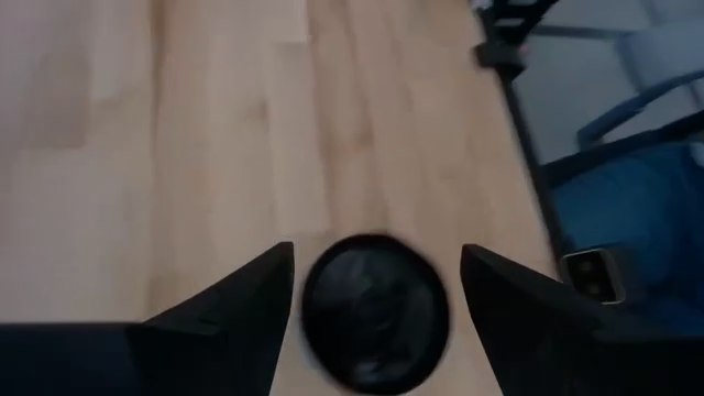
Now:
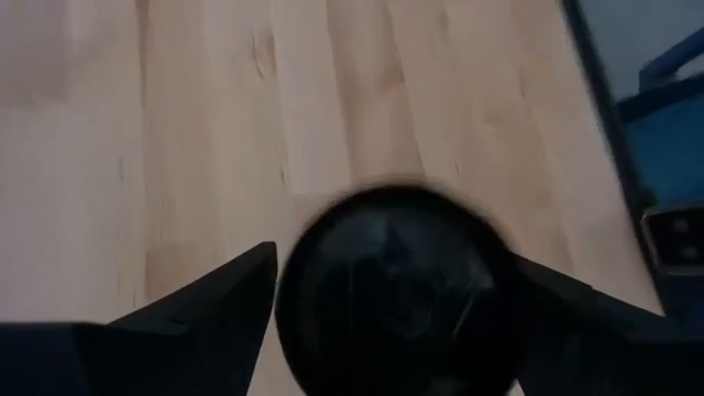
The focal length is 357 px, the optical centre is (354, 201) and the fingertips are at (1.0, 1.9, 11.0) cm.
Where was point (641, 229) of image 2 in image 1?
[561, 268]
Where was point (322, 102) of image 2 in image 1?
[307, 156]
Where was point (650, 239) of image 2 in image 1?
[567, 274]
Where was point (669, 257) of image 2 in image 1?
[581, 290]
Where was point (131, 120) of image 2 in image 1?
[141, 164]
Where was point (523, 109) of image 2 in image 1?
[469, 169]
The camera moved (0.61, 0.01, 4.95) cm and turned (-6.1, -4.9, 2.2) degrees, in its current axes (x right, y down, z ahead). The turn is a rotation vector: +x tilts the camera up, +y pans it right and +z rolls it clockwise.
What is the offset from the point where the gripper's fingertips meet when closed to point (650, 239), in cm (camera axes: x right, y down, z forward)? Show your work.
Same point in image 1: (567, 274)
Lens distortion: small
Corrected for the turn = (567, 274) rotated by (6.1, 4.9, -2.2) degrees = (609, 229)
Parallax in x = 609 - 650 = -41 px
Pixels from centre = 609 - 354 = 255 px
Depth = (focal length * move right - pixels from centre * move ahead) / parallax = (357 * 0.61 - 255 * 4.95) / (-41) = (217.77 - 1262.25) / (-41) = -1044.48 / (-41) = 25.5 cm
Right of the camera ≈ 21.5 cm
Down from the camera ≈ 2.7 cm
Offset = (right, down, depth) - fingertips = (21.5, 2.7, 25.5) - (1.0, 1.9, 11.0) = (20.5, 0.8, 14.5) cm
If I closed now, would that point be between the fingertips? no
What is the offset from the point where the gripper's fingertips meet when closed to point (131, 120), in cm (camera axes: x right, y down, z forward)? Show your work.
Same point in image 1: (141, 164)
Lens distortion: small
Corrected for the turn = (141, 164) rotated by (6.1, 4.9, -2.2) degrees = (176, 135)
Parallax in x = 176 - 131 = 45 px
Pixels from centre = 176 - 354 = -178 px
Depth = (focal length * move right - pixels from centre * move ahead) / parallax = (357 * 0.61 - (-178) * 4.95) / 45 = (217.77 - (-881.1)) / 45 = 1098.87 / 45 = 24.4 cm
Right of the camera ≈ -15.4 cm
Down from the camera ≈ -5.6 cm
Offset = (right, down, depth) - fingertips = (-15.4, -5.6, 24.4) - (1.0, 1.9, 11.0) = (-16.4, -7.5, 13.4) cm
If I closed now, would that point be between the fingertips? no
